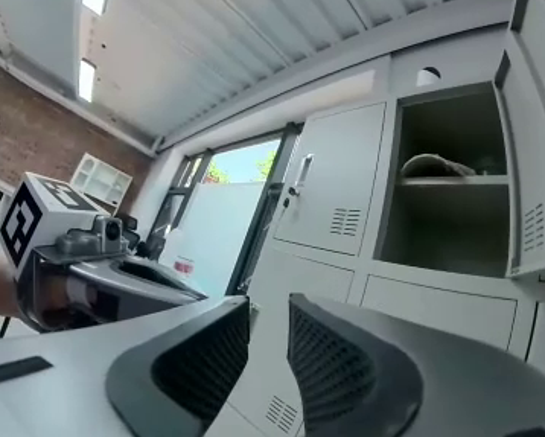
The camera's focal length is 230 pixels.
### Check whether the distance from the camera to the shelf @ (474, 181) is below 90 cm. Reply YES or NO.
YES

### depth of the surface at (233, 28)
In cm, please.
Close to 146.9 cm.

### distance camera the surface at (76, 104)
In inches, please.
The surface at (76, 104) sits about 121.9 in away.

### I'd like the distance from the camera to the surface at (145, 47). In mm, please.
It's 1873 mm away.

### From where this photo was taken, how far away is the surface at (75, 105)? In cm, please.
About 308.6 cm.

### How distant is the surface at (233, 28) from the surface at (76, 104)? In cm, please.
Just about 370.0 cm.

